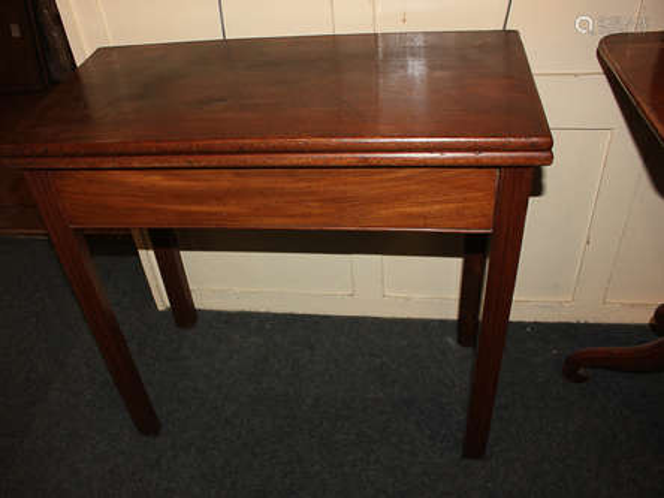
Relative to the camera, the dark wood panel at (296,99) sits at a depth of 1.58 meters.
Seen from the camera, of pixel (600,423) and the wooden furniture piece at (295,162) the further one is pixel (600,423).
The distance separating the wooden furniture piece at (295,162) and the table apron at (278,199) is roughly 0.10 meters.
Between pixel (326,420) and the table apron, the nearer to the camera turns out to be the table apron.
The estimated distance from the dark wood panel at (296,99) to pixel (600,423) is 0.99 meters.
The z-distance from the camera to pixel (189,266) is 2.35 meters.
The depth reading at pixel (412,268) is 2.20 meters.
